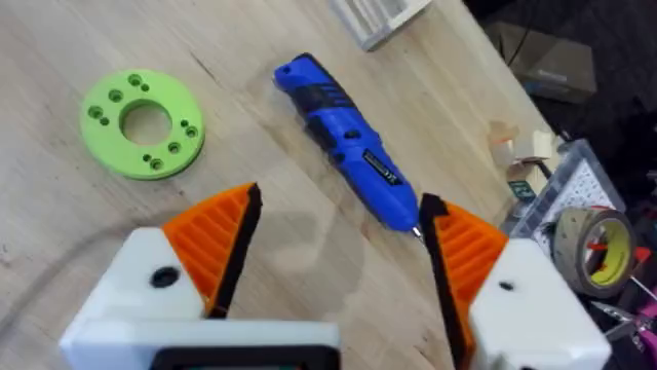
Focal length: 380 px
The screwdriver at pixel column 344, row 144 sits 13.8 inches from the camera.
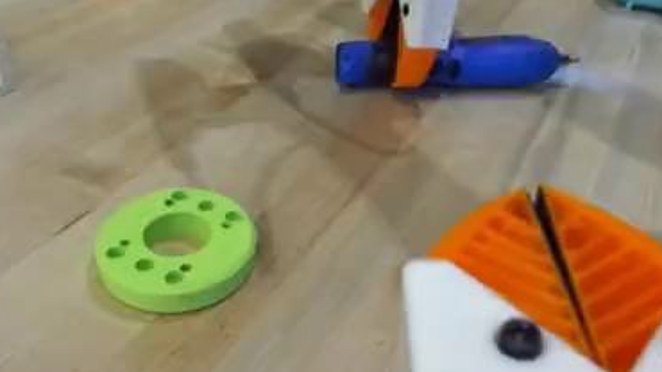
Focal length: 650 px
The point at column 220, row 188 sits 17.5 inches from the camera.
